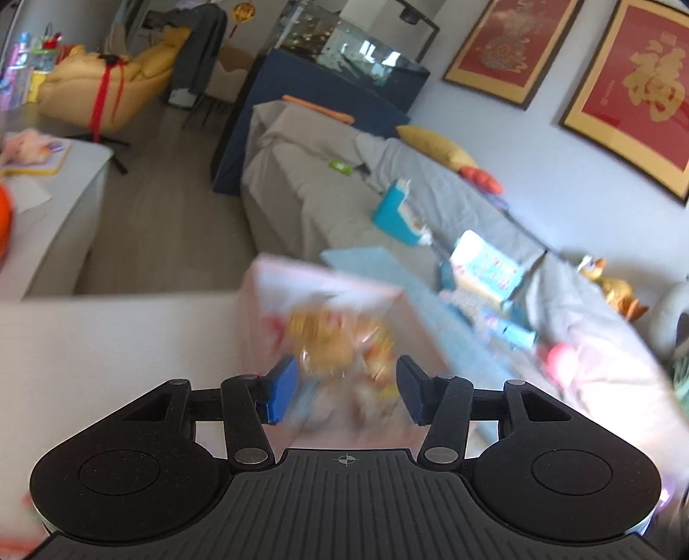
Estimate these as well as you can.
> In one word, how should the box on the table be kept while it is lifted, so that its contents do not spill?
Upright
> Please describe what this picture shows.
The picture shows a black gripper in front of a white table holding a pale pink box of assorted items, with a grey-covered sofa, framed red and gold wall art and a yellow chair in the room beyond.
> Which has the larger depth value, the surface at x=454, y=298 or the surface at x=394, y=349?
the surface at x=454, y=298
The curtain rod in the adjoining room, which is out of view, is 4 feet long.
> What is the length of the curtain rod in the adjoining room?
It is 4 feet.
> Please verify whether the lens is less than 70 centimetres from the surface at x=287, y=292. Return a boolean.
true
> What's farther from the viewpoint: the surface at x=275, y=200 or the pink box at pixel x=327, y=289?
the surface at x=275, y=200
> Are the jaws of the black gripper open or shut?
The jaws of the gripper are open.
